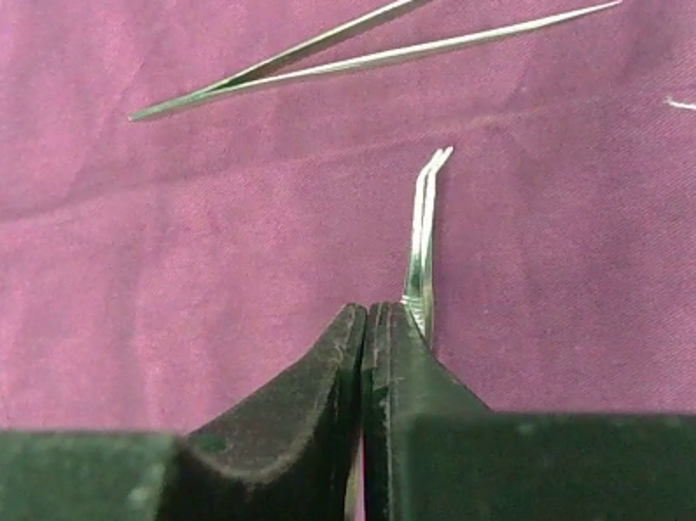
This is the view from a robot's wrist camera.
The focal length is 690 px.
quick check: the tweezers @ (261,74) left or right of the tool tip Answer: Left
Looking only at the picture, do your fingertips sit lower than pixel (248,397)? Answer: No
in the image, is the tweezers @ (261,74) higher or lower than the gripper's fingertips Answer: Higher
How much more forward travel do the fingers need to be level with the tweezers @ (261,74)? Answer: 6.8 cm
